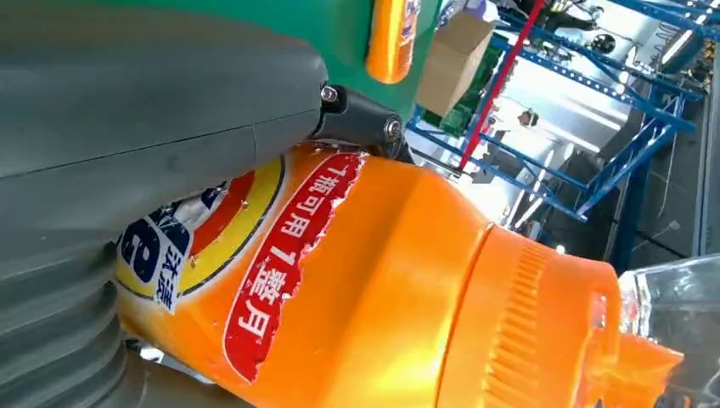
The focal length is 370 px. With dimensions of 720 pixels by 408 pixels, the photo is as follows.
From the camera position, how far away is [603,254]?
306.1 centimetres

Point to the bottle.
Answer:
(382,290)

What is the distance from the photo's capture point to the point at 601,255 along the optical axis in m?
3.06
